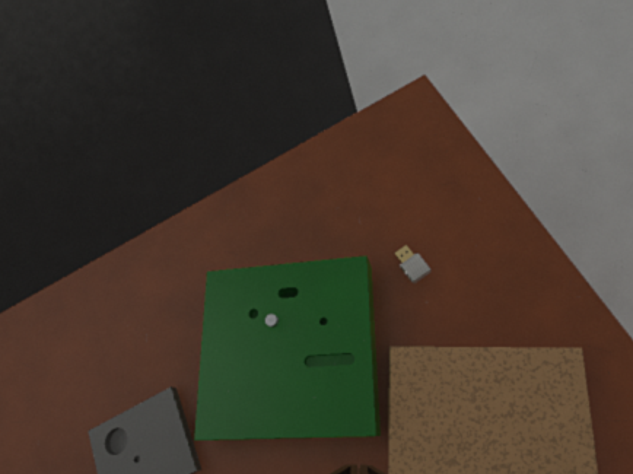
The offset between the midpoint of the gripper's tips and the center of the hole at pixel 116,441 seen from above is 24.4 cm.
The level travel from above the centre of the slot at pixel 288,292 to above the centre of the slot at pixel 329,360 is 6.5 cm.
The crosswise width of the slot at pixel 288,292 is 0.9 cm.
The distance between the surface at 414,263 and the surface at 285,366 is 13.4 cm.
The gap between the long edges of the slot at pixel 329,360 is 0.9 cm.
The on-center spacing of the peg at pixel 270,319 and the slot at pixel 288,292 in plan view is 2.6 cm.
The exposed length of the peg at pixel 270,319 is 0.6 cm.
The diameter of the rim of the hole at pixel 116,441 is 2.1 cm.
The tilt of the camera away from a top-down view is 27°.
